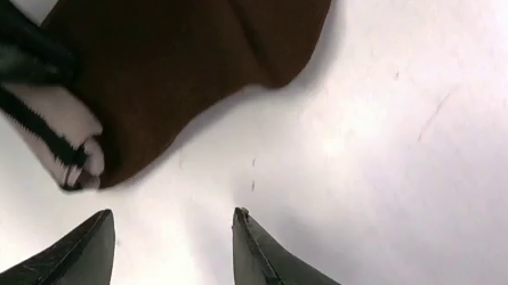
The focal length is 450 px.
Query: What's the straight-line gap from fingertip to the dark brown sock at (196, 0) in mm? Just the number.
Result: 83
